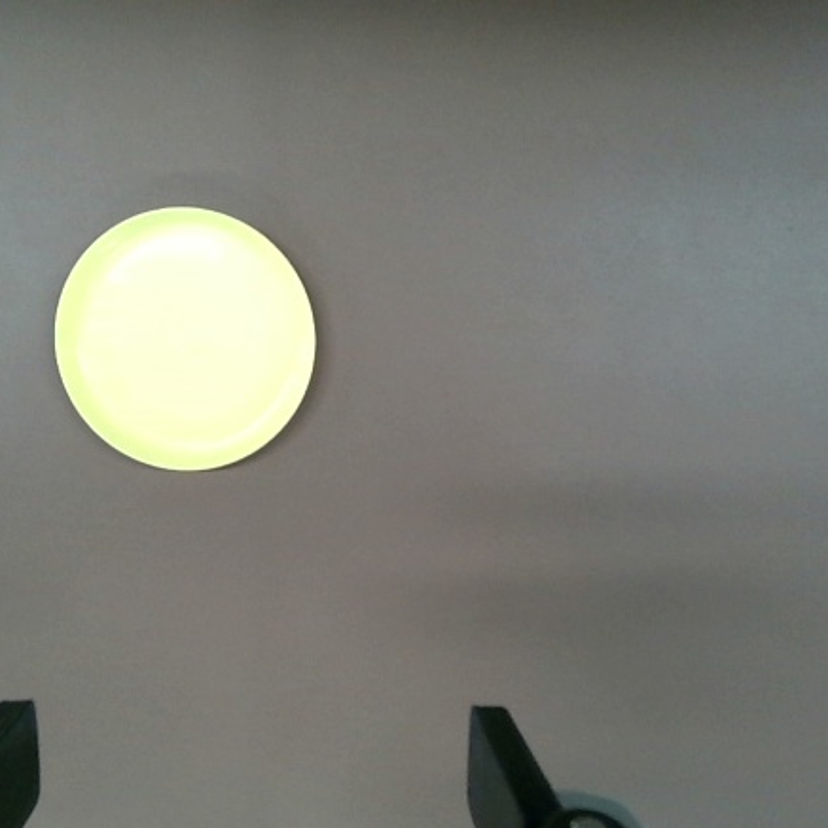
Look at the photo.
**Question:** Determine whether the yellow plate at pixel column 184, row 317 is within 80 cm of the end-effector fingertips. (Y/N)
**Answer:** Y

